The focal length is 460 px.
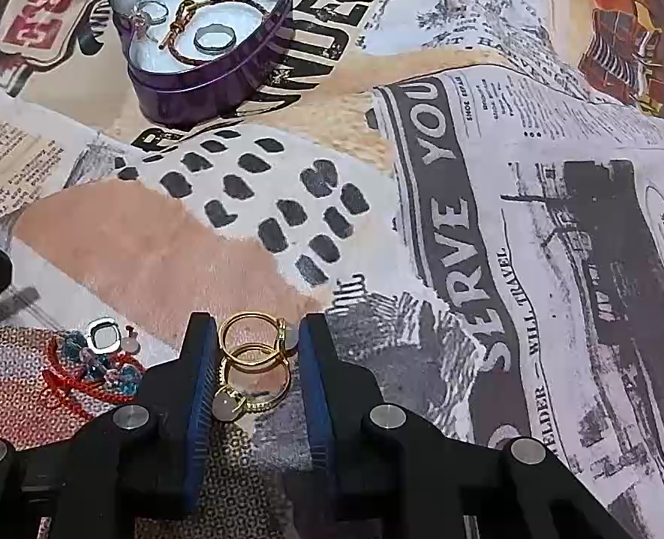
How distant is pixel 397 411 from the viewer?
85 millimetres

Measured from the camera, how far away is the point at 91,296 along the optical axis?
4.77 inches

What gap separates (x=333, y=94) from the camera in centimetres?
18.8

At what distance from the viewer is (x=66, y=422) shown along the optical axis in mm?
100

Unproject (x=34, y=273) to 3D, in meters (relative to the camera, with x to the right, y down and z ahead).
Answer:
(-0.091, 0.003, 0.122)

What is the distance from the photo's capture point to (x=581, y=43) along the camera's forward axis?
30.4 centimetres

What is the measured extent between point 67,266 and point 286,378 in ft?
0.243

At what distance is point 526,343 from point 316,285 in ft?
0.235

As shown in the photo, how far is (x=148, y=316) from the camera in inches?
4.78

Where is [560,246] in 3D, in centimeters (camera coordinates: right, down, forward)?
(9.1, -0.7, 16.8)

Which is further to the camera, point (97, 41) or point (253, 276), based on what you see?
point (97, 41)

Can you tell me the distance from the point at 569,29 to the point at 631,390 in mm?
294

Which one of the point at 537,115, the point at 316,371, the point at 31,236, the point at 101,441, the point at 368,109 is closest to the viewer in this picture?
the point at 101,441

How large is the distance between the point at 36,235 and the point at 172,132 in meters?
0.098

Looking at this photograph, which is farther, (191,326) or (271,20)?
(271,20)

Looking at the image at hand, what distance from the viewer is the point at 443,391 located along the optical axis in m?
0.124

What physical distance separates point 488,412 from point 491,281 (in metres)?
0.046

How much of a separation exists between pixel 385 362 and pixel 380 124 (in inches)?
3.47

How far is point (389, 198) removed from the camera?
0.154 metres

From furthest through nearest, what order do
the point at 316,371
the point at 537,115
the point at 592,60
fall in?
the point at 592,60, the point at 537,115, the point at 316,371

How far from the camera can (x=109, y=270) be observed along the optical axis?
0.127m

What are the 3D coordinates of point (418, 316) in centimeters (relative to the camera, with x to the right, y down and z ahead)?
(2.6, 1.4, 13.7)

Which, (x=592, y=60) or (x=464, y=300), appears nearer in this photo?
(x=464, y=300)
